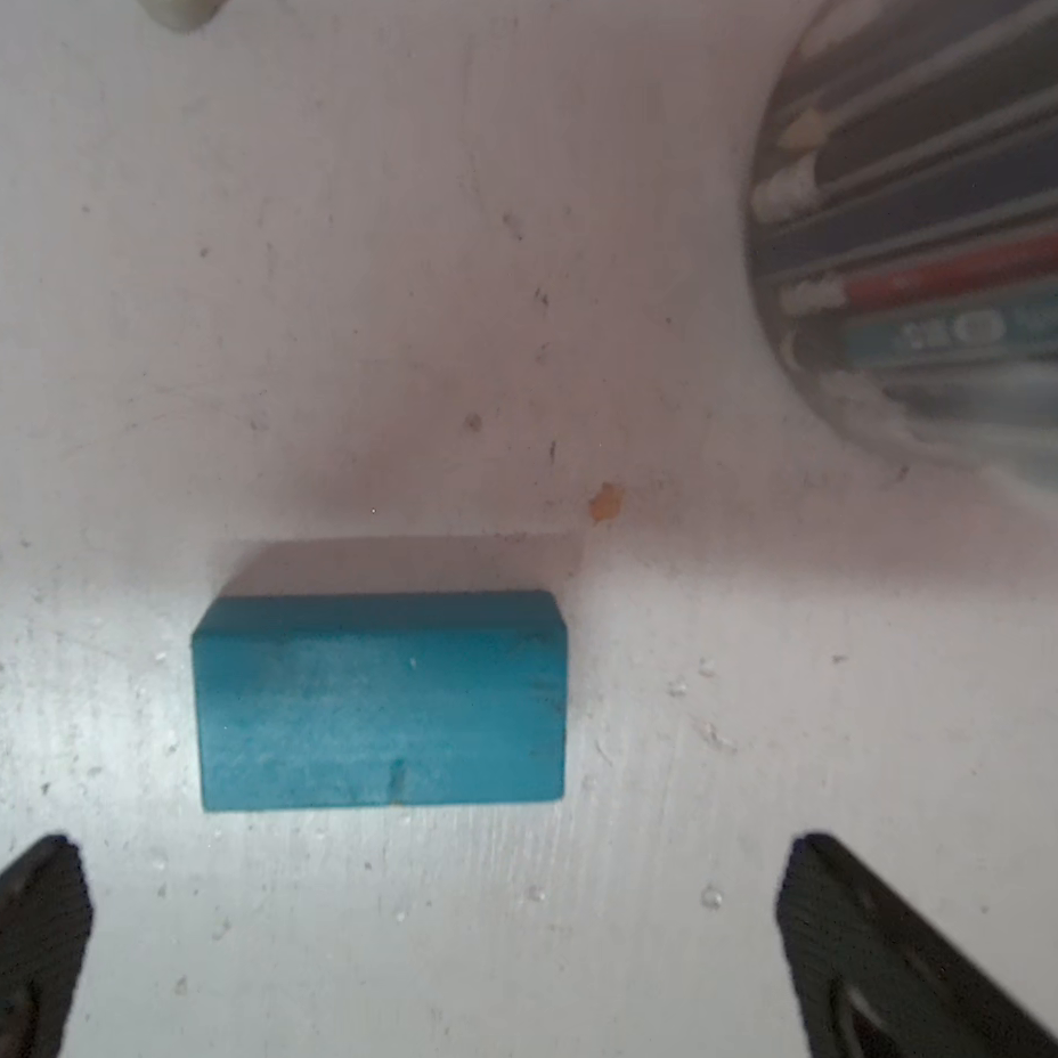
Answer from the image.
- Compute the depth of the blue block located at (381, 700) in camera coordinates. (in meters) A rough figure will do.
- 0.12 meters
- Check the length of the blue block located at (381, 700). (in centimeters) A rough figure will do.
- 6 centimeters
